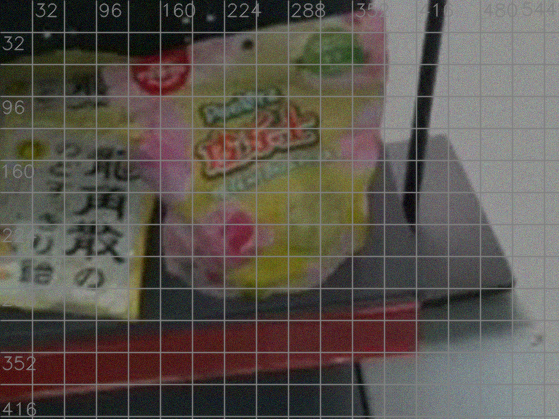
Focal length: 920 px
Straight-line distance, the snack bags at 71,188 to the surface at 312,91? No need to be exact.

From the snack bags at 71,188 to the surface at 312,91 it is 231 millimeters.

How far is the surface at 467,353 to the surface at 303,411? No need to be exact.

The surface at 467,353 and the surface at 303,411 sit about 291 millimeters from each other.

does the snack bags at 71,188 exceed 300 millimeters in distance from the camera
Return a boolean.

True

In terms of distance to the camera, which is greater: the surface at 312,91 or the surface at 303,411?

Comparing how far the surface at 312,91 and the surface at 303,411 are from the camera, the farther is the surface at 303,411.

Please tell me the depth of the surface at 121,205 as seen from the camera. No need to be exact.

The camera sees the surface at 121,205 at a depth of 699 millimeters.

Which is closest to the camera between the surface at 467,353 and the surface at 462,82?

Of the surface at 467,353 and the surface at 462,82, the one in front from the camera's view is the surface at 467,353.

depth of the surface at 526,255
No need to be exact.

Along the camera's viewing axis, the surface at 526,255 is 1341 millimeters out.

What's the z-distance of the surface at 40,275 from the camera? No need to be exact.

Along the camera's viewing axis, the surface at 40,275 is 657 millimeters out.

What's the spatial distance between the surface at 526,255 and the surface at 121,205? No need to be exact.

Straight-line distance, the surface at 526,255 to the surface at 121,205: 803 millimeters.

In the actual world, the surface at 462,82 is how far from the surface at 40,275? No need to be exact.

The surface at 462,82 and the surface at 40,275 are 1039 millimeters apart.

